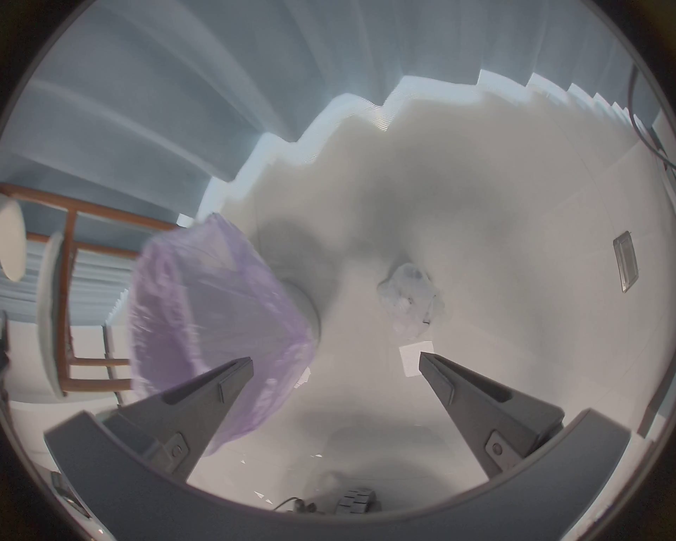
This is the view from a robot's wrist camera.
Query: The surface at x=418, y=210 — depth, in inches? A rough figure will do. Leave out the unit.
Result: 11
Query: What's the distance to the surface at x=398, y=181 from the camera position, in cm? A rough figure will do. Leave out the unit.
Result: 30
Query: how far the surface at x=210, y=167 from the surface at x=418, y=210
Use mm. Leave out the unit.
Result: 461
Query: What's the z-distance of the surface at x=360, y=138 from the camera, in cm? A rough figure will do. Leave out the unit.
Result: 34
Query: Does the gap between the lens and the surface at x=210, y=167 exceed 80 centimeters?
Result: no
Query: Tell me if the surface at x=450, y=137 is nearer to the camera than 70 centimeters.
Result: yes
